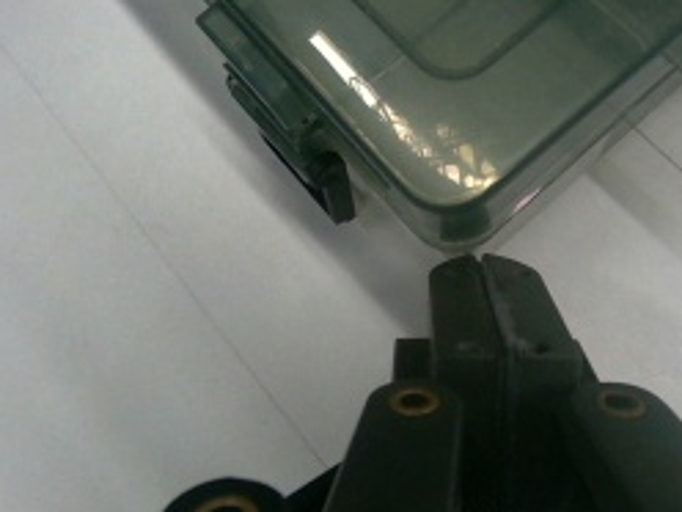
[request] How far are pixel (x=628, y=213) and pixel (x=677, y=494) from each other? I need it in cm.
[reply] They're about 7.4 cm apart.
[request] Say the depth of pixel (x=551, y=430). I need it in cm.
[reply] It's about 7.2 cm away.
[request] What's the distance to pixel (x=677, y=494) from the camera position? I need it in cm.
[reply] That's 5.1 cm.
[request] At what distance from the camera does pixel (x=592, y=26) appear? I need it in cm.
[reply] 7.6 cm from the camera.
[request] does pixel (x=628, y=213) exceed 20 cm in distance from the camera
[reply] no
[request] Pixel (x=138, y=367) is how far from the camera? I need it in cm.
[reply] That's 13.4 cm.
